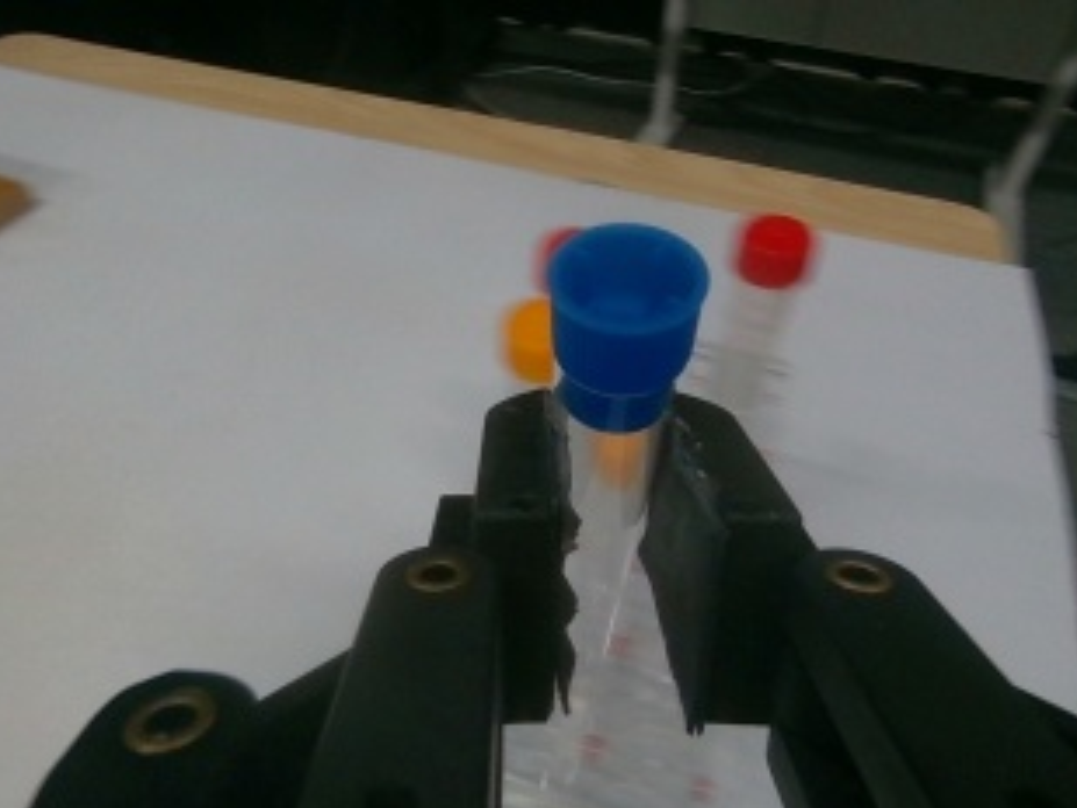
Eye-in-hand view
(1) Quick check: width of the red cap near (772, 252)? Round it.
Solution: 0.02 meters
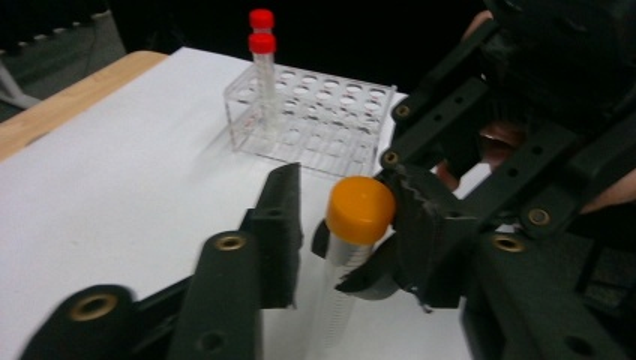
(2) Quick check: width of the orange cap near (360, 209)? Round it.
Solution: 0.02 meters
